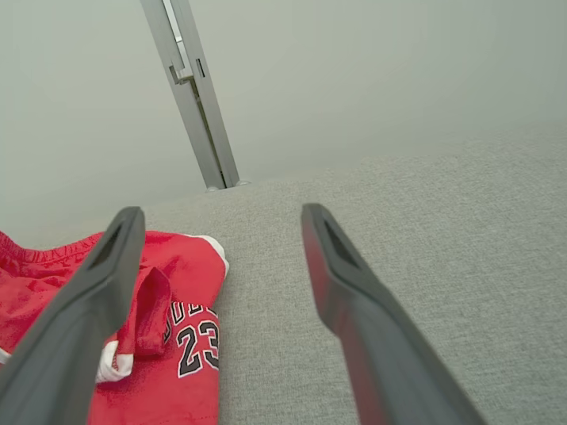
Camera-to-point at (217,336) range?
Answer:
Its depth is about 26.9cm.
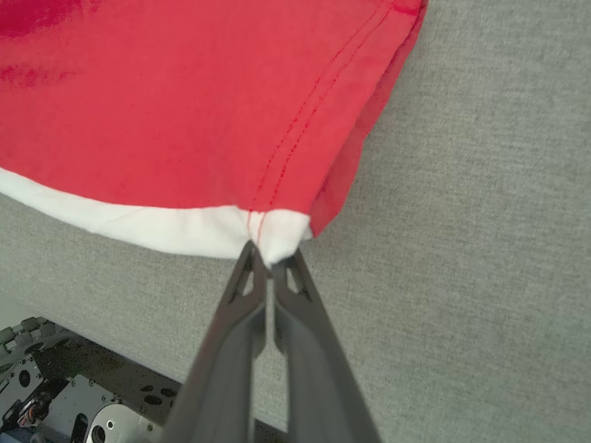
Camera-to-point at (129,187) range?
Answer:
Its depth is about 17.5cm.
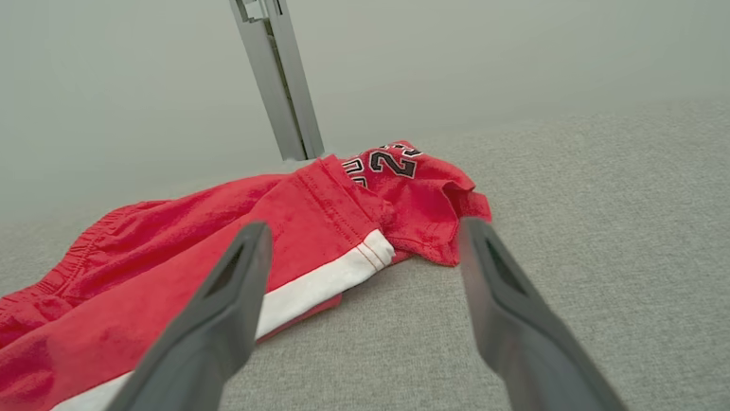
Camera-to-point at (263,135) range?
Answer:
Its depth is about 78.0cm.
